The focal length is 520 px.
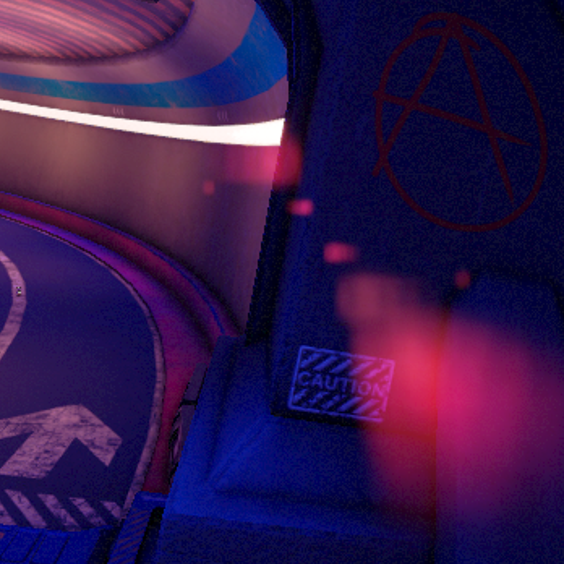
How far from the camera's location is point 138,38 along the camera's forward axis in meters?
23.3

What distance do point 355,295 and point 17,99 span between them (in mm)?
43833

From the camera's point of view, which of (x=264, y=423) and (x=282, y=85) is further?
(x=282, y=85)

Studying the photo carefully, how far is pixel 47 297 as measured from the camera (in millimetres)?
22643

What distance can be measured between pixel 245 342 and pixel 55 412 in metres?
8.47

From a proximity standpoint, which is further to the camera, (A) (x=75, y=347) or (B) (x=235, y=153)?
(B) (x=235, y=153)

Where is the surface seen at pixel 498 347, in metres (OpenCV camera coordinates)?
(1.83, 0.53, 4.32)

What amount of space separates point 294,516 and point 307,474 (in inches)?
14.3

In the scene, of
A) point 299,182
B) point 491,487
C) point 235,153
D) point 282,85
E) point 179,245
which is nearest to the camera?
point 491,487

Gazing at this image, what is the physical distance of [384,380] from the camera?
15.9ft

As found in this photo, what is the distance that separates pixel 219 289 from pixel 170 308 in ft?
10.6

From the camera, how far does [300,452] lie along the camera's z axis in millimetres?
4749

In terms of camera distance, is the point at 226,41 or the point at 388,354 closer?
the point at 388,354

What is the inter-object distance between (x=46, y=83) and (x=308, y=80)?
122 feet

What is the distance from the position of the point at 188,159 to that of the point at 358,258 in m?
24.2

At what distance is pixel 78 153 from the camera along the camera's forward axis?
3766 cm

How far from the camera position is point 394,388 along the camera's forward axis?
485cm

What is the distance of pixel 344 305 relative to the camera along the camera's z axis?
4.68 meters

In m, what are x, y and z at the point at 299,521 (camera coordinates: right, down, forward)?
(0.16, 1.88, 4.39)

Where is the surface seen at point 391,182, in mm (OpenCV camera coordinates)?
(974, -893, 4453)

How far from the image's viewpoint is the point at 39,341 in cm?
1798

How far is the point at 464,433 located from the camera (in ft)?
13.6

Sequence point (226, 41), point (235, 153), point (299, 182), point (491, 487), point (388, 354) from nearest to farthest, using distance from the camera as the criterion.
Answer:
1. point (491, 487)
2. point (388, 354)
3. point (299, 182)
4. point (226, 41)
5. point (235, 153)
